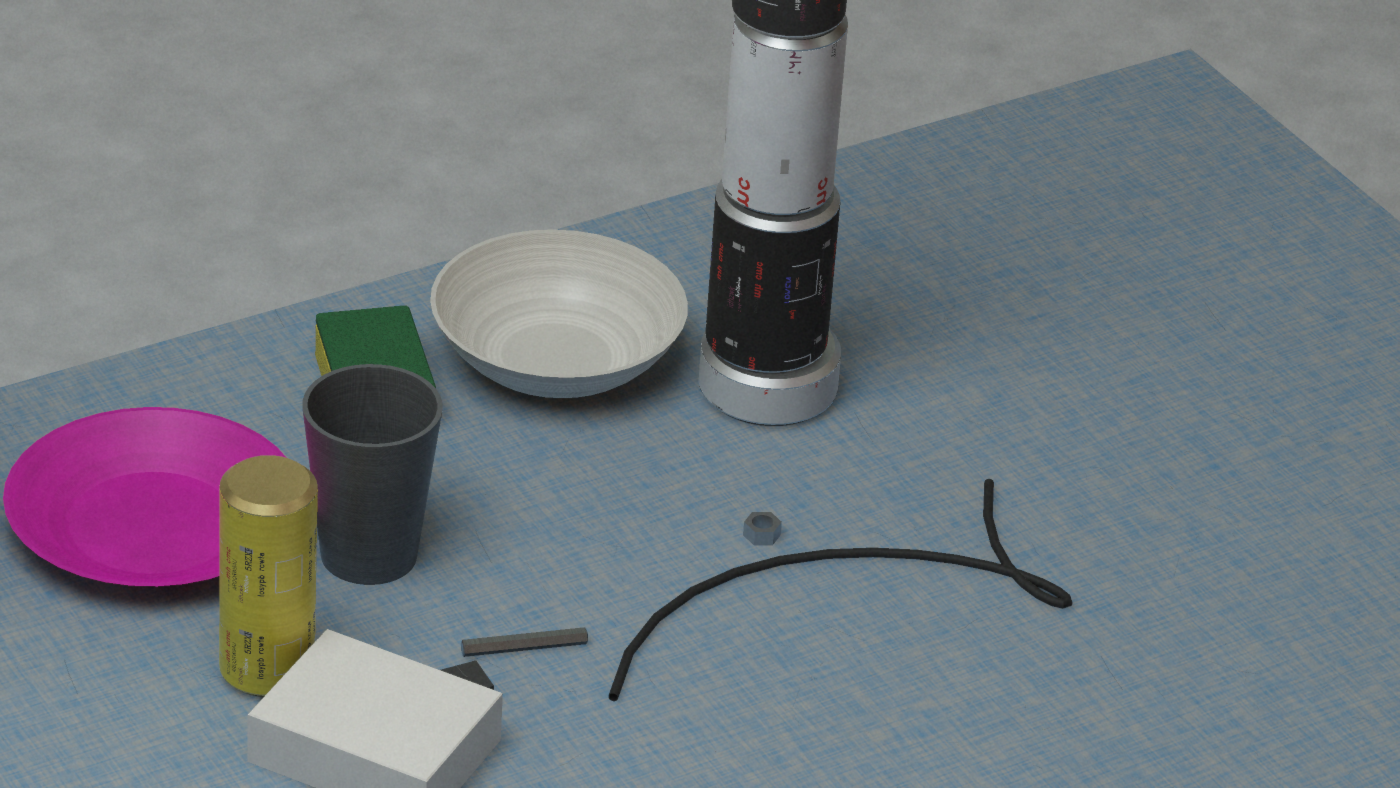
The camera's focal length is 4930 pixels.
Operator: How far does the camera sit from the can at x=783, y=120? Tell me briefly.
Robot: It's roughly 2.85 metres from the lens.
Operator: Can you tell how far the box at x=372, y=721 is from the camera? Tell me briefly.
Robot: 2.67 metres or so.
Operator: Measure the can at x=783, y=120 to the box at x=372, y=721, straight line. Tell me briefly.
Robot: 0.44 metres
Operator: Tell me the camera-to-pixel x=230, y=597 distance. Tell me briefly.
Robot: The camera is 2.70 metres from pixel x=230, y=597.
